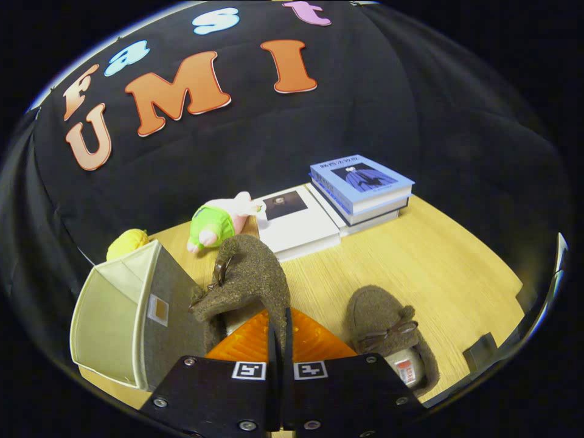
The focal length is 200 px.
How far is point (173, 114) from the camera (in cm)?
51.3
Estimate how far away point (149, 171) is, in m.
0.62
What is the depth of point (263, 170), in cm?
72.2
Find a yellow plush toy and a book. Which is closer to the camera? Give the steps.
Yellow plush toy: at (133, 238), depth ≈ 48.5 cm
Book: at (298, 230), depth ≈ 42.3 cm
Comparison: 42.3 < 48.5
Answer: book
